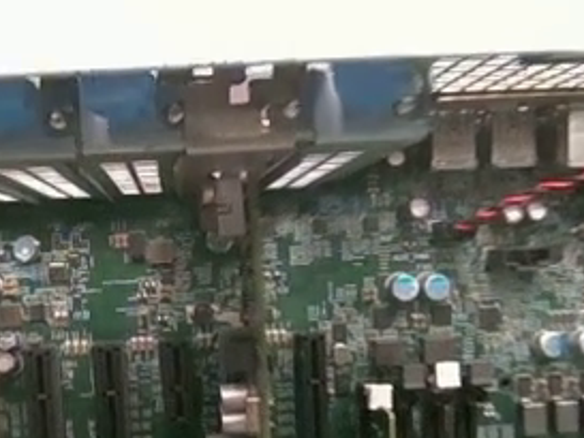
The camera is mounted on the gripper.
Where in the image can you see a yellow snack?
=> can't see any yellow snack
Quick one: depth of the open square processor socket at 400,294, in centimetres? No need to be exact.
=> not in frame
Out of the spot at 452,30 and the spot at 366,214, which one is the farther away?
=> spot at 366,214
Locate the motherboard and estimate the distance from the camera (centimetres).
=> 570,276, 27 centimetres
